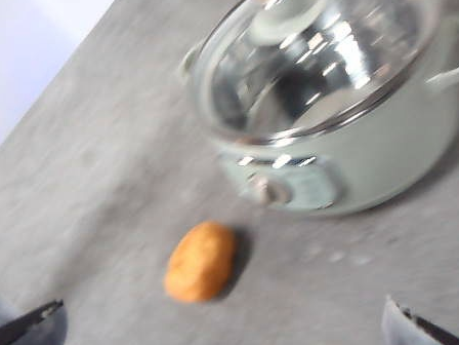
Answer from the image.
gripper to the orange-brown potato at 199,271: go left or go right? left
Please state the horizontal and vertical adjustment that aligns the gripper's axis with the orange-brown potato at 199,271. 3.5 cm to the left and 13.6 cm down
